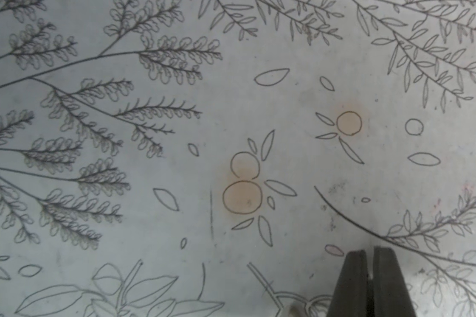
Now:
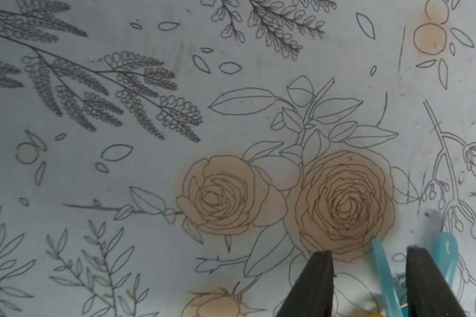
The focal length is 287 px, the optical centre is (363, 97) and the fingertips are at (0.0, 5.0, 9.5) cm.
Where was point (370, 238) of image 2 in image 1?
out of view
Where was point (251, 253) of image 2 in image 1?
out of view
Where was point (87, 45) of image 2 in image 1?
out of view
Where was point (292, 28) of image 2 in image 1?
[86, 218]
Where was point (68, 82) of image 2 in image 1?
out of view
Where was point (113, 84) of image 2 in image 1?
out of view
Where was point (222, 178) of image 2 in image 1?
out of view
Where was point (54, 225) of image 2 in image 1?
out of view
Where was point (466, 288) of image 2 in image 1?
out of view
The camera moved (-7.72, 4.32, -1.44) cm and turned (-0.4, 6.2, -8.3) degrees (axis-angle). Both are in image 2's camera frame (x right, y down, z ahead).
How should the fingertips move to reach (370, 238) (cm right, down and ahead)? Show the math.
In image 1: out of view, so can't triangulate
Estimated depth ~ 10.4 cm
Right of the camera ~ 0.3 cm
Down from the camera ~ 4.8 cm
From the fingertips = (right, down, depth) - fingertips = (0.3, 4.8, 10.4) - (0.0, 5.0, 9.5) = (0.3, -0.2, 0.9) cm
Between the fingers? maybe
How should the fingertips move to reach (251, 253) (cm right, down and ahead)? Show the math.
In image 1: out of view, so can't triangulate
Estimated depth ~ 9.7 cm
Right of the camera ~ -3.8 cm
Down from the camera ~ 5.0 cm
From the fingertips = (right, down, depth) - fingertips = (-3.8, 5.0, 9.7) - (0.0, 5.0, 9.5) = (-3.8, 0.0, 0.2) cm
Between the fingers? maybe
